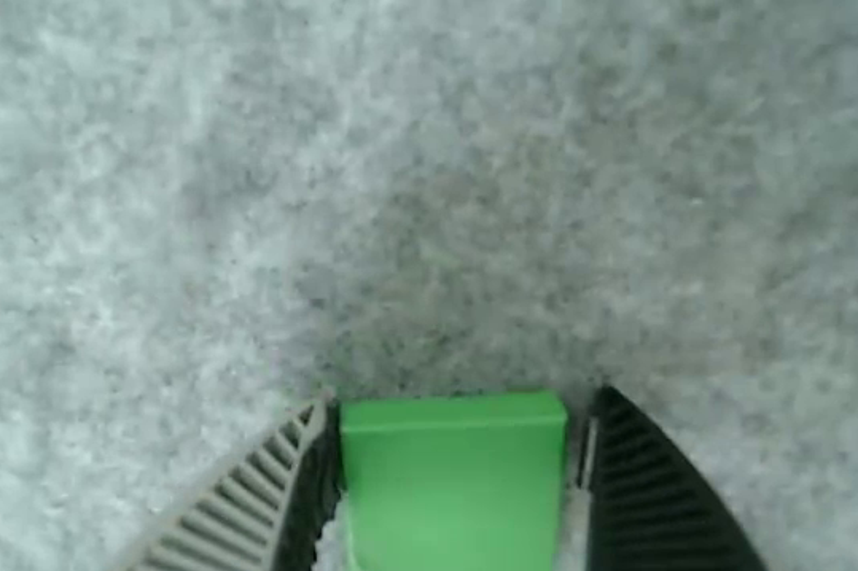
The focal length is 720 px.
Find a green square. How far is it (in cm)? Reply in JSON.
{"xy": [452, 479], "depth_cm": 11.6}
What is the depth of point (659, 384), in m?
0.120
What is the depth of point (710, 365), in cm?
11.9
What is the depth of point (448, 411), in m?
0.114
